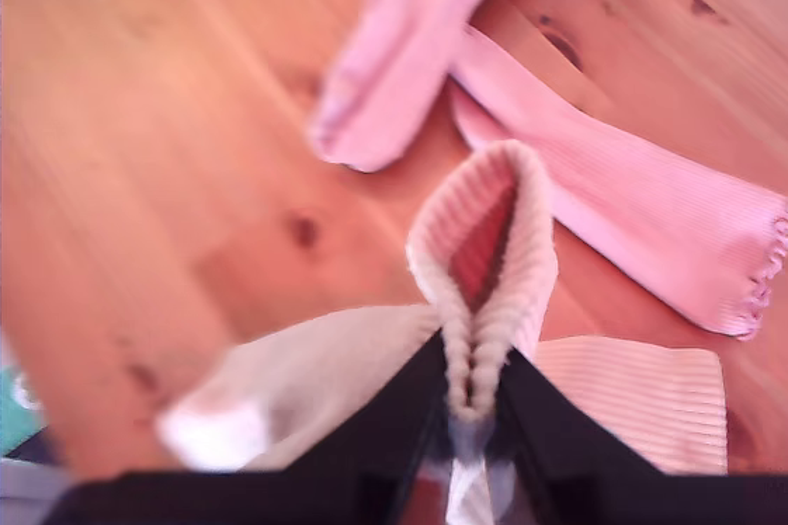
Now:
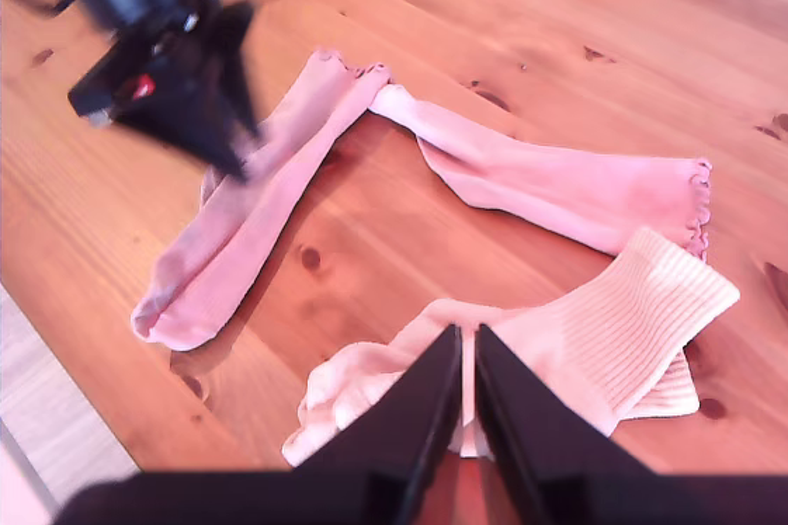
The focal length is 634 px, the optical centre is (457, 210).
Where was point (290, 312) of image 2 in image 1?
[273, 298]
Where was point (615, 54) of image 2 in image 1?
[730, 12]
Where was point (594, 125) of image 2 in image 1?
[684, 112]
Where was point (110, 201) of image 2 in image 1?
[66, 101]
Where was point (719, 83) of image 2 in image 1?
out of view
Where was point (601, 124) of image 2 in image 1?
[693, 112]
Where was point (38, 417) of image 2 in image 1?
out of view
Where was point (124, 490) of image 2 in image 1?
on the gripper
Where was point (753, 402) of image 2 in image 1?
out of view
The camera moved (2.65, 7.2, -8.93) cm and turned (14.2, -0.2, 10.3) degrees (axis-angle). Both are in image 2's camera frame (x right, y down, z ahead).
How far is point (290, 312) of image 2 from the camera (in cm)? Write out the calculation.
Same point in image 1: (273, 298)
Lens distortion: small
Without the rotation = (273, 298) rotated by (-14.2, 0.2, -10.3) degrees = (296, 501)
Shift in y = 501 - 312 = 189 px
Pixels from centre = 501 - 210 = 291 px
Depth = (focal length · move down - pixels from centre · move ahead) / shift = (634 · 7.2 - 291 · (-8.93)) / 189 = (4564.8 - (-2598.63)) / 189 = 7163.43 / 189 = 37.9 cm
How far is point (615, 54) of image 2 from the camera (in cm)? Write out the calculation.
Same point in image 1: (730, 12)
Lens distortion: small
Without the rotation = (730, 12) rotated by (-14.2, 0.2, -10.3) degrees = (694, 131)
Shift in x = 694 - 615 = 79 px
Pixels from centre = 694 - 457 = 237 px
Depth = (focal length · move right - pixels from centre · move ahead) / shift = (634 · 2.65 - 237 · (-8.93)) / 79 = (1680.1 - (-2116.41)) / 79 = 3796.51 / 79 = 48.1 cm
